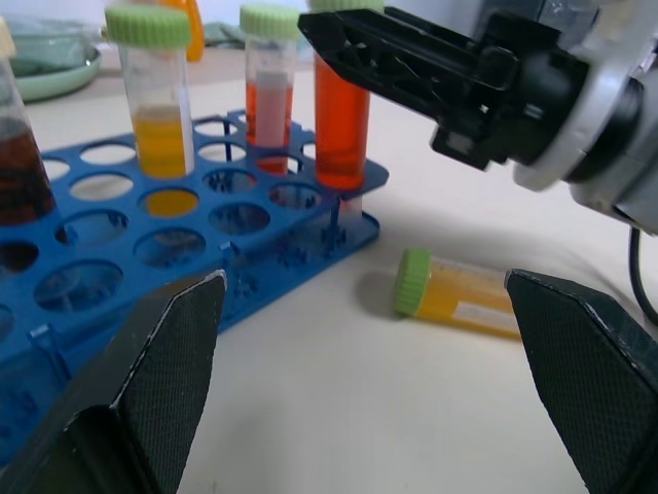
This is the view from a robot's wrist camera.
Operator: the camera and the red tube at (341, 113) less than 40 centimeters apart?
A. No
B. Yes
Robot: B.
